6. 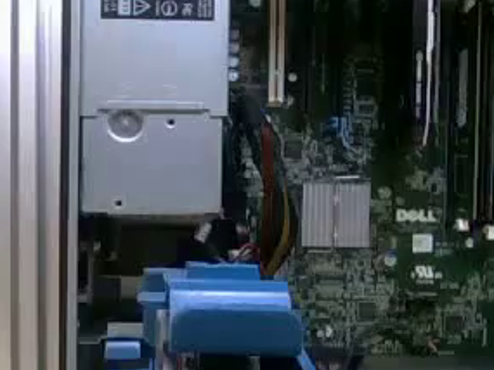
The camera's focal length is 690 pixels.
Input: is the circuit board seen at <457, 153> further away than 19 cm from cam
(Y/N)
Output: Y
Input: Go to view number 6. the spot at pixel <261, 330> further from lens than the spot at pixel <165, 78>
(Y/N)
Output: N
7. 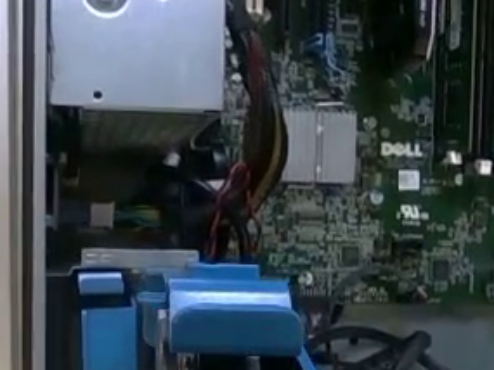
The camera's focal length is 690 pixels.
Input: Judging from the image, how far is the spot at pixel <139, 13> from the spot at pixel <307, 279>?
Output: 21.0 cm
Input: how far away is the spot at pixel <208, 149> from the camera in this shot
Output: 38.3 cm
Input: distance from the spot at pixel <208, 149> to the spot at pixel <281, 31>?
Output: 8.3 cm
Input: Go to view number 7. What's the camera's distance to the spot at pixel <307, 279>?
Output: 40.9 cm
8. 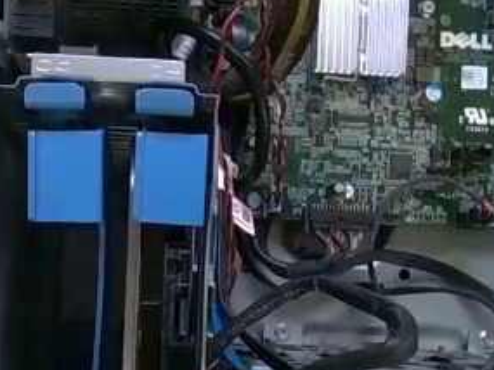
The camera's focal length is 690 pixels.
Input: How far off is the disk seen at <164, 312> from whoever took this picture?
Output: 19.7 cm
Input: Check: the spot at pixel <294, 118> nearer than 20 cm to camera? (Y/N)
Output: N
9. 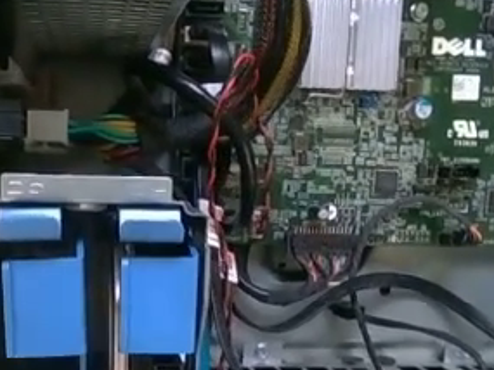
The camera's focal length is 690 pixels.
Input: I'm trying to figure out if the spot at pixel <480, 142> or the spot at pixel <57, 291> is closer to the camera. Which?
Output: the spot at pixel <57, 291>
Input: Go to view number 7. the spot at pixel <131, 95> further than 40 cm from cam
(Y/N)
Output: N
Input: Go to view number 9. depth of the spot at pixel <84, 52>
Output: 29.2 cm
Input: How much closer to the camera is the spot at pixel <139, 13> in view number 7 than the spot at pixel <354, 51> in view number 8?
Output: 10.2 cm
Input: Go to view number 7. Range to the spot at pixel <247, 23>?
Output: 34.2 cm
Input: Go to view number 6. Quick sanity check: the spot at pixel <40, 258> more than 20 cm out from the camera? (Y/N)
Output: Y
